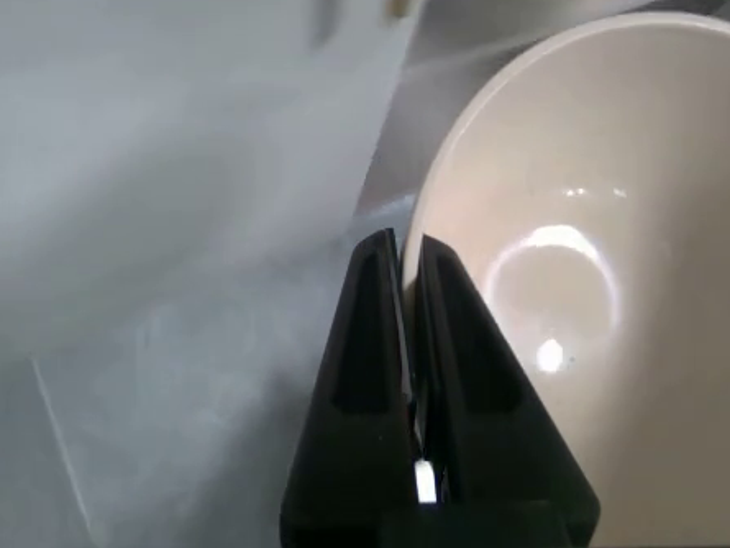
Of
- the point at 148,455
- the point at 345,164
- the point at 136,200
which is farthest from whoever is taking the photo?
the point at 148,455

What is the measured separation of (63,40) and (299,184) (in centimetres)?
26.7

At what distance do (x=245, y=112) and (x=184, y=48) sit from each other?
7.4cm

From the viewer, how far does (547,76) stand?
0.13 meters

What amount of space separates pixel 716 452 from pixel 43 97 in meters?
0.28

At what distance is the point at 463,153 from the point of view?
0.13m

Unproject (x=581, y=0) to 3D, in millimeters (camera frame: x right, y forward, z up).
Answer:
(175, 430, 222)

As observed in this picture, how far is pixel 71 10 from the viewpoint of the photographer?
0.19 m

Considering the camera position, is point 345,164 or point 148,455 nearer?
point 345,164

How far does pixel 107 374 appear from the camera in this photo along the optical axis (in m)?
0.67

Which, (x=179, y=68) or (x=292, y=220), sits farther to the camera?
(x=292, y=220)

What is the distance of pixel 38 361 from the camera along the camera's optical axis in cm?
66.1

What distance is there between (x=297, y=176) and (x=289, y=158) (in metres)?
0.04

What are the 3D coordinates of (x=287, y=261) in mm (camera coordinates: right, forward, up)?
(-109, 746, 18)

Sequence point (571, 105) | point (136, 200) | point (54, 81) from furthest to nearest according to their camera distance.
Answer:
point (136, 200) > point (54, 81) > point (571, 105)

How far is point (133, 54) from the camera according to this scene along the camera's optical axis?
224 millimetres

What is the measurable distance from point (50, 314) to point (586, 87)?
50.2 centimetres

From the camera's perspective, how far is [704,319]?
0.15 meters

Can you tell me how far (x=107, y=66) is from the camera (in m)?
0.22

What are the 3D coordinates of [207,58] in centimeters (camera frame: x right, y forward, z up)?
(-7.4, 24.8, 10.1)

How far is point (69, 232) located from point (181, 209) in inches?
3.06

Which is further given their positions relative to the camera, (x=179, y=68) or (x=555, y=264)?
(x=179, y=68)

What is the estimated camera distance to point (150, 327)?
69.4 centimetres
